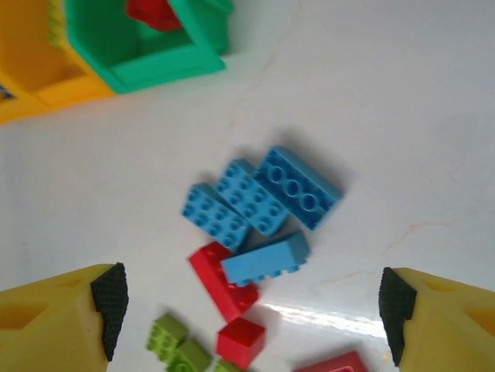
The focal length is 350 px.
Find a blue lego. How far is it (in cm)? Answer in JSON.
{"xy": [305, 192], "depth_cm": 26.0}
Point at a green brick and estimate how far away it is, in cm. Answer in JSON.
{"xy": [169, 332], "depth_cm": 33.8}
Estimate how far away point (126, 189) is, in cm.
37.8
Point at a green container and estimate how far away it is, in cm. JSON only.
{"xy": [141, 66], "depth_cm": 29.9}
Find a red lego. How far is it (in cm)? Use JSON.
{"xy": [233, 300], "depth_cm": 28.2}
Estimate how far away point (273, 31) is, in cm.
28.5
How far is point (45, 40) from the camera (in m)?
0.389
